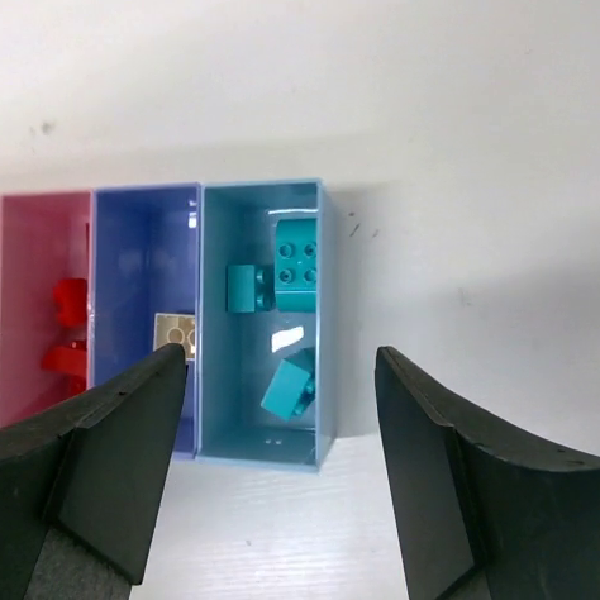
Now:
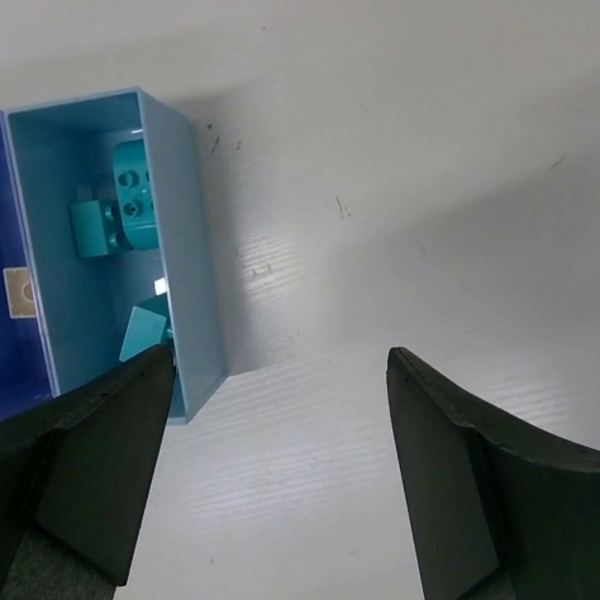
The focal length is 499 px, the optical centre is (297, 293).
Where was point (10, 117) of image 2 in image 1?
[206, 190]
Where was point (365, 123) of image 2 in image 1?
[491, 227]
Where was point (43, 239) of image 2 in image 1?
[209, 292]
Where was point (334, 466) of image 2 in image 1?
hidden
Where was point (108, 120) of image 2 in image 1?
[271, 201]
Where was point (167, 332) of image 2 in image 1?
[308, 388]
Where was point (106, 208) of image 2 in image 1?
[259, 272]
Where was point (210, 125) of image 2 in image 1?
[352, 214]
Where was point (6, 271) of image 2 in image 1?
[158, 315]
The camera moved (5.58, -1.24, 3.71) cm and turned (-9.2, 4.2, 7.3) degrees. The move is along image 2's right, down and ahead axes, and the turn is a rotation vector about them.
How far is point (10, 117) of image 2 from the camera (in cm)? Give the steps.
Match in image 1: (206, 190)
Lens distortion: small
Corrected for the turn = (206, 190) rotated by (9.2, -4.2, -7.3) degrees = (144, 116)
Parallax in x = 144 - 10 = 134 px
Pixels from centre = 144 - 297 = -153 px
Depth = (focal length × move right - pixels from centre × move ahead) / parallax = (499 × 5.58 - (-153) × 3.71) / 134 = (2784.42 - (-567.63)) / 134 = 3352.05 / 134 = 25.0 cm
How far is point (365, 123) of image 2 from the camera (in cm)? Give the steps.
Match in image 1: (491, 227)
Lens distortion: small
Corrected for the turn = (491, 227) rotated by (9.2, -4.2, -7.3) degrees = (441, 123)
Parallax in x = 441 - 365 = 76 px
Pixels from centre = 441 - 297 = 144 px
Depth = (focal length × move right - pixels from centre × move ahead) / parallax = (499 × 5.58 - 144 × 3.71) / 76 = (2784.42 - 534.24) / 76 = 2250.18 / 76 = 29.6 cm
